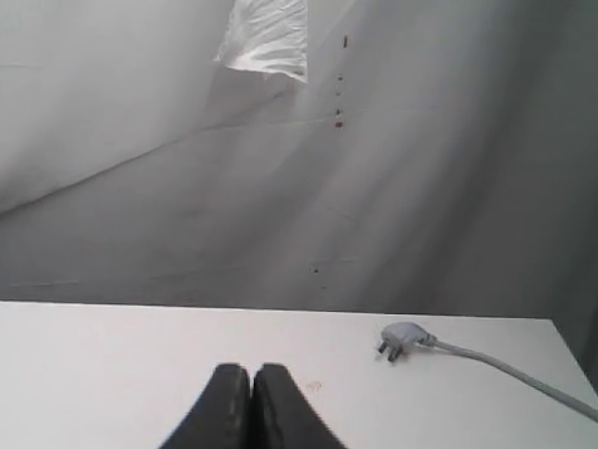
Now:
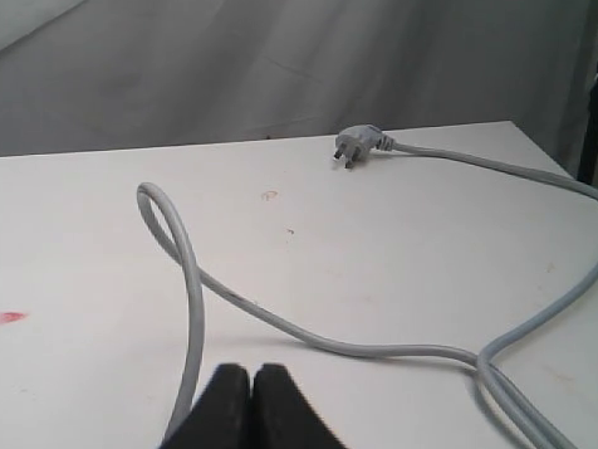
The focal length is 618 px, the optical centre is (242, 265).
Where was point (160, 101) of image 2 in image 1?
[218, 231]
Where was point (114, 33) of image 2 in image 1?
[184, 173]
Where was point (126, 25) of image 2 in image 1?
[195, 167]
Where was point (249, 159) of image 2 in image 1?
[298, 337]
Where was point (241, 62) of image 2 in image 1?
[298, 205]
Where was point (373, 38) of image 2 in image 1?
[425, 196]
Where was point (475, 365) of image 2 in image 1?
out of view
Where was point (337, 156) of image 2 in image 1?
[380, 350]
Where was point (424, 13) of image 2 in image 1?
[475, 179]
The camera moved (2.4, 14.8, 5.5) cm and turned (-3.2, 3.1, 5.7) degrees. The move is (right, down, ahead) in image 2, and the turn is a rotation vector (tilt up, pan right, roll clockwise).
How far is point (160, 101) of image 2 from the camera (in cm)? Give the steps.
Same point in image 1: (218, 231)
Lens distortion: small
Corrected for the turn = (218, 231) rotated by (3.2, -3.1, -5.7) degrees = (179, 200)
Disparity in y = 200 − 101 = 99 px
Pixels from centre = 200 − 265 = -65 px
Depth = (focal length × move down − pixels from centre × move ahead) ÷ disparity = (618 × 14.8 − (-65) × 5.5) ÷ 99 = (9146.4 − (-357.5)) ÷ 99 = 9503.9 ÷ 99 = 96.0 cm
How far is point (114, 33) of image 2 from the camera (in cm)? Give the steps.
Same point in image 1: (184, 173)
Lens distortion: small
Corrected for the turn = (184, 173) rotated by (3.2, -3.1, -5.7) degrees = (139, 145)
Disparity in y = 145 − 33 = 112 px
Pixels from centre = 145 − 265 = -120 px
Depth = (focal length × move down − pixels from centre × move ahead) ÷ disparity = (618 × 14.8 − (-120) × 5.5) ÷ 112 = (9146.4 − (-660)) ÷ 112 = 9806.4 ÷ 112 = 87.6 cm
